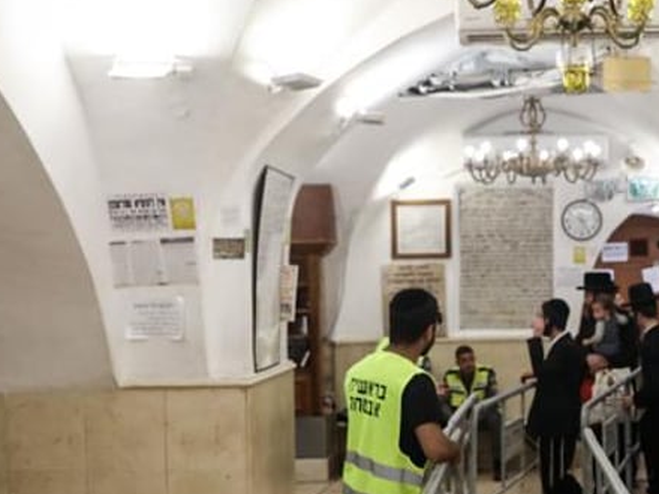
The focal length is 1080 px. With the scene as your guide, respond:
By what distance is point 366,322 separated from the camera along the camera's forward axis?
41.2 feet

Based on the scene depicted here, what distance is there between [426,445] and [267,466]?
256cm

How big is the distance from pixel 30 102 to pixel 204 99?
0.86 meters

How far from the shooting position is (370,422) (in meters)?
4.18

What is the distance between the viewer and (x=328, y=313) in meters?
12.0

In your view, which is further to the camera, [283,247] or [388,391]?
[283,247]

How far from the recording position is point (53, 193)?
5721 mm

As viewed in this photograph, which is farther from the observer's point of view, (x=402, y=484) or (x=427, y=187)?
(x=427, y=187)

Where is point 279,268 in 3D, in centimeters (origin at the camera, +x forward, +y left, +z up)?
(735, 31, -15)

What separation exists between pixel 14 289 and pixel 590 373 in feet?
13.0

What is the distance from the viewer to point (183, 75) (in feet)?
19.3

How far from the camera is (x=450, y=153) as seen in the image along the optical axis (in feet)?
41.7

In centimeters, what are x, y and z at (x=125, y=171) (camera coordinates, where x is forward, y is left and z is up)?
(617, 106, 40)

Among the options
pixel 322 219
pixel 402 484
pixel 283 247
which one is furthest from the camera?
pixel 322 219

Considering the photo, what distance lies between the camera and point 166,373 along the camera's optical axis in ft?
20.6

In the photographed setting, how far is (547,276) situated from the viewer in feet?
42.7

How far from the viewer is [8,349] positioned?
633 centimetres

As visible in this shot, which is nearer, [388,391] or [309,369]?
[388,391]

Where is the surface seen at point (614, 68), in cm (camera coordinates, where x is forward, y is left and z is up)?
(575, -155, 98)

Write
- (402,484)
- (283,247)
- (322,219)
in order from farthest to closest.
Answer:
1. (322,219)
2. (283,247)
3. (402,484)

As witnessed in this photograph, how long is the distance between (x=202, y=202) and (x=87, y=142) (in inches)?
25.7

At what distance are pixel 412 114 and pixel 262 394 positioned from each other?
5.42 meters

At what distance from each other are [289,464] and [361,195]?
210 inches
